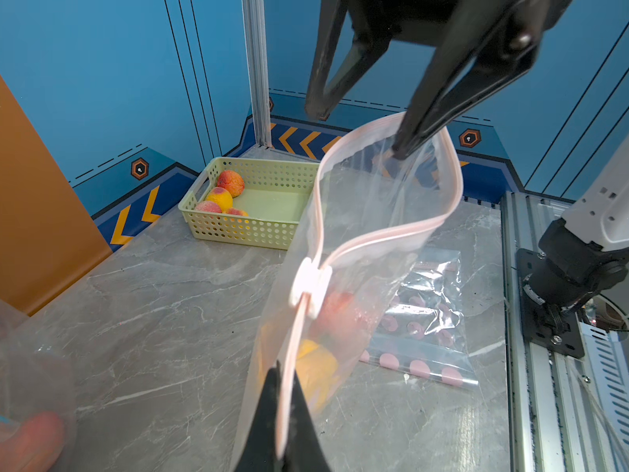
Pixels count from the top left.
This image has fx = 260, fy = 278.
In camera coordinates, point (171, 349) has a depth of 393 mm.
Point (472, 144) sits 697 mm from the camera.
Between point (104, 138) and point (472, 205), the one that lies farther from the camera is point (472, 205).
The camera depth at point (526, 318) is 468 mm.
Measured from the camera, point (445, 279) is 525 mm away.
